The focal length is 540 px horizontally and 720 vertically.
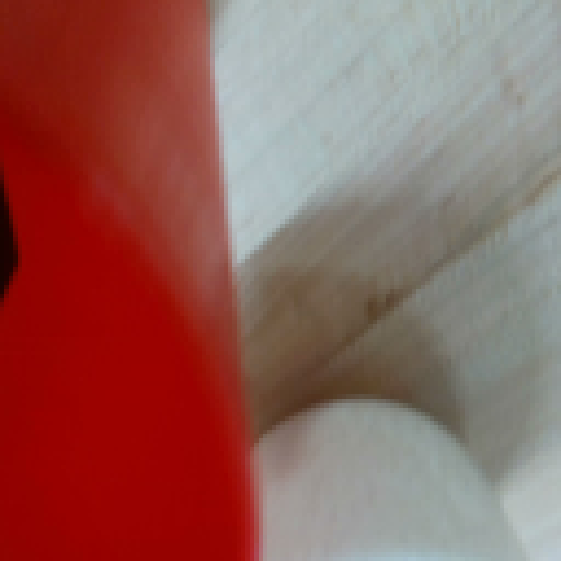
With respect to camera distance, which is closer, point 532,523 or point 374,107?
point 374,107

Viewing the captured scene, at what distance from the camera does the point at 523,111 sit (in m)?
0.12

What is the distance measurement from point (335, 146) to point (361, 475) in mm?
57

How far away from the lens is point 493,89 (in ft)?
0.39

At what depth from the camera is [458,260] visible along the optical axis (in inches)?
5.59

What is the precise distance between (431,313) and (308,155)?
0.05 metres

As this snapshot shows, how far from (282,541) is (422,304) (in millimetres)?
61

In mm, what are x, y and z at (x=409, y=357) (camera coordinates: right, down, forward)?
(37, 17, 158)

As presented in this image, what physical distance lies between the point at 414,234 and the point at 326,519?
0.06m

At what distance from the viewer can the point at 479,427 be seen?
17.3 cm

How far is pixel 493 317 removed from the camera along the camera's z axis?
0.15 metres

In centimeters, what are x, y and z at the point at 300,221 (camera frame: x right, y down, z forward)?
(0.5, -1.1, 13.4)

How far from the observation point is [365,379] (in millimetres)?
161

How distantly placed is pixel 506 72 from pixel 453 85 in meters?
0.01

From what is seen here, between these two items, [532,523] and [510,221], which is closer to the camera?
[510,221]

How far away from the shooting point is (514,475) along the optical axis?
0.606 ft

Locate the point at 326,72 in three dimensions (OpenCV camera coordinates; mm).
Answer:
(10, -33, 116)

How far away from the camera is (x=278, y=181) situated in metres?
0.13

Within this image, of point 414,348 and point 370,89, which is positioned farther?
point 414,348

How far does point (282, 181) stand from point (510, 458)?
0.11 metres

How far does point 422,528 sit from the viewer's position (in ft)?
0.37
